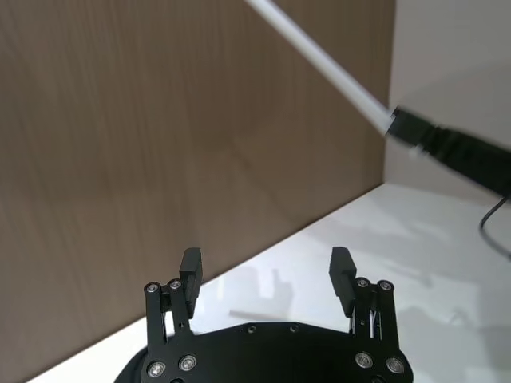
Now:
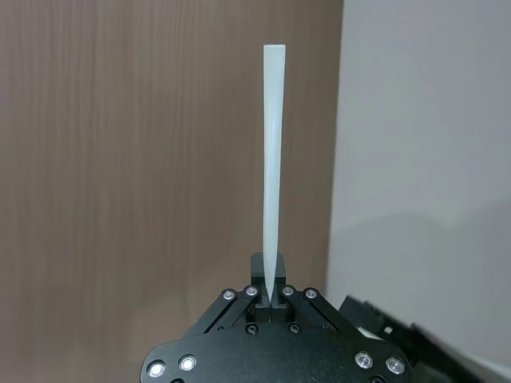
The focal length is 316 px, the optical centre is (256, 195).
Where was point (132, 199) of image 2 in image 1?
[167, 53]
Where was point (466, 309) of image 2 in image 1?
out of view
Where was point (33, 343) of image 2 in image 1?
[109, 177]
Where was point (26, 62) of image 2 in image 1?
out of view
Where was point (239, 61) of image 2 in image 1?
out of view
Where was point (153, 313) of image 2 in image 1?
[205, 164]
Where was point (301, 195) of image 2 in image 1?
[353, 54]
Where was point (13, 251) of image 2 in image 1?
[75, 98]
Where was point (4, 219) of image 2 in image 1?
[60, 69]
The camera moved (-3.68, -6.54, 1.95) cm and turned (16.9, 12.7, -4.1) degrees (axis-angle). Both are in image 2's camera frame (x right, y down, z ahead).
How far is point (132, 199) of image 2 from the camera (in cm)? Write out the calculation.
In image 1: (167, 53)
Lens distortion: small
Corrected for the turn = (167, 53) rotated by (-16.9, -12.7, 4.1) degrees = (104, 139)
Disparity in y = 139 − 199 = -60 px
Pixels from centre = 139 − 195 = -56 px
Depth = (focal length × move down − pixels from centre × move ahead) ÷ disparity = (316 × (-6.54) − (-56) × 1.95) ÷ (-60) = (-2066.64 − (-109.2)) ÷ (-60) = -1957.44 ÷ (-60) = 32.6 cm
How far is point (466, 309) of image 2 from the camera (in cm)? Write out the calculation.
In image 1: out of view, so can't triangulate
Depth ≈ 60.5 cm
